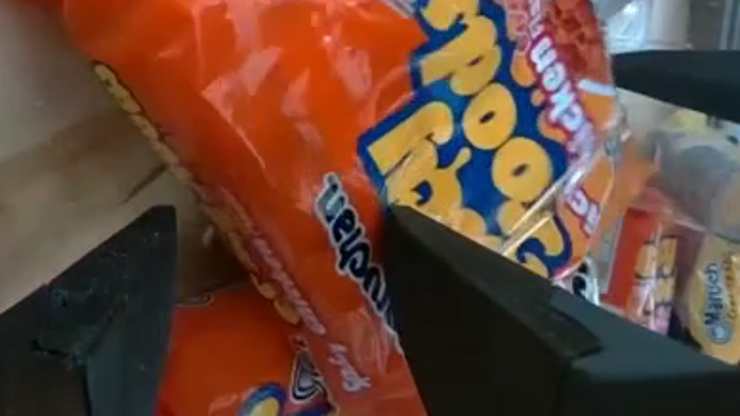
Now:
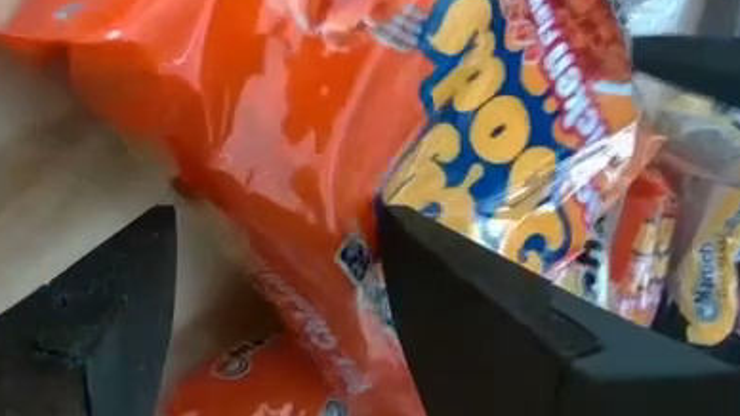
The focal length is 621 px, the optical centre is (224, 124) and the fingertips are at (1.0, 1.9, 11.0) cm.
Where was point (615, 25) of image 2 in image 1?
[596, 26]
